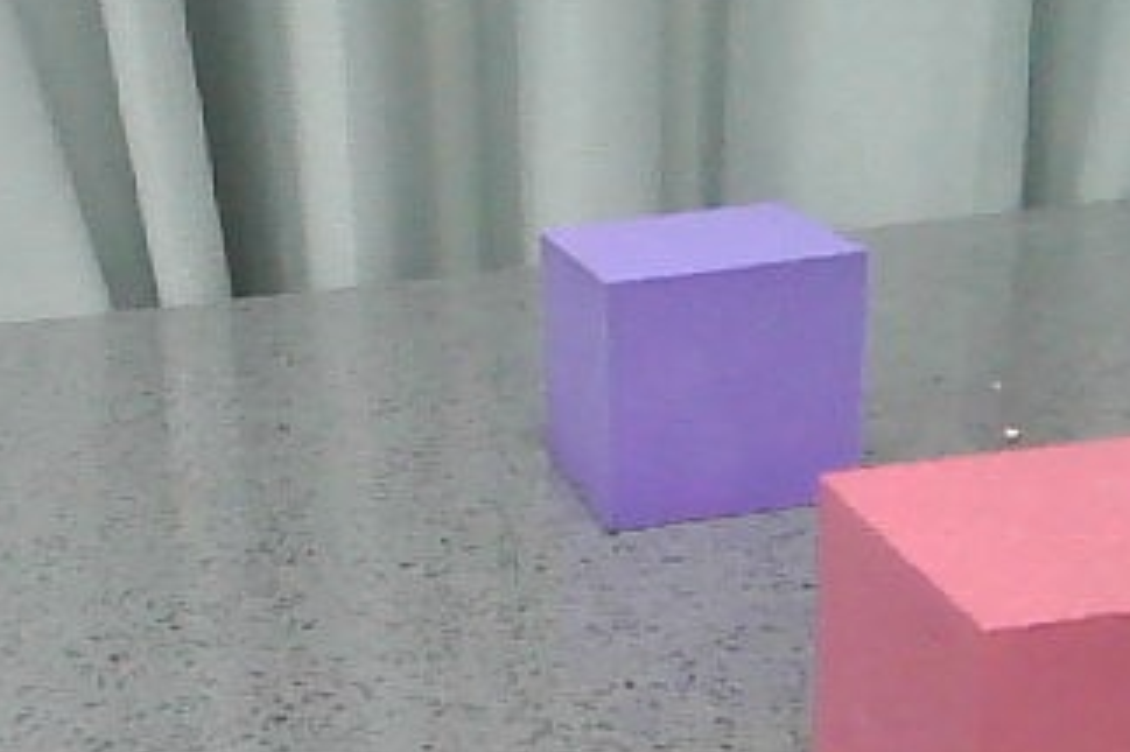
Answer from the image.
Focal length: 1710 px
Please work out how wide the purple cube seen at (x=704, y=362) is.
8.3 centimetres
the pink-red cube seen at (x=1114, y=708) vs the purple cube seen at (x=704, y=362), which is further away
The purple cube
